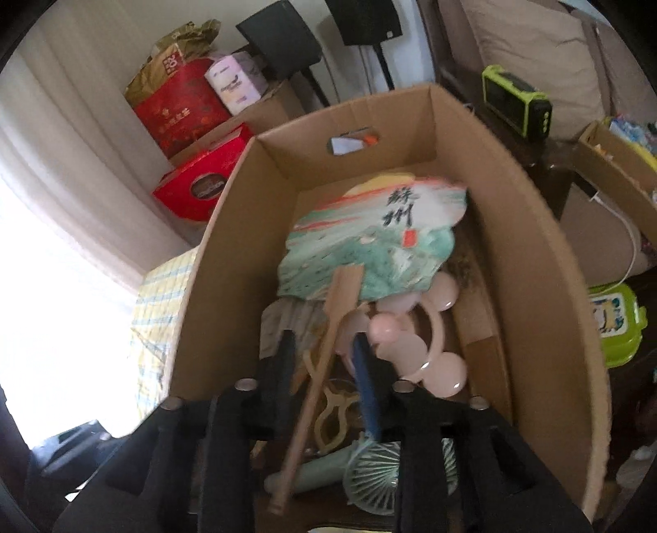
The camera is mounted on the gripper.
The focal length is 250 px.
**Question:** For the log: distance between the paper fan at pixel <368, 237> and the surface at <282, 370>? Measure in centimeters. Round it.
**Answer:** 16 cm

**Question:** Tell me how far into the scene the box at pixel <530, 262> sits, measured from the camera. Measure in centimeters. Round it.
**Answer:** 12 cm

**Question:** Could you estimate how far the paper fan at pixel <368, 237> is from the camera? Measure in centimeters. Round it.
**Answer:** 22 cm

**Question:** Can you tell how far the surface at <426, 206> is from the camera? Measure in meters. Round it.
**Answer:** 0.22 m

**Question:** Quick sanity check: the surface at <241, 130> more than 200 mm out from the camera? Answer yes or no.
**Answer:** yes

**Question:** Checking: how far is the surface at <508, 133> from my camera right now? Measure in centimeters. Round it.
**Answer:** 29 cm

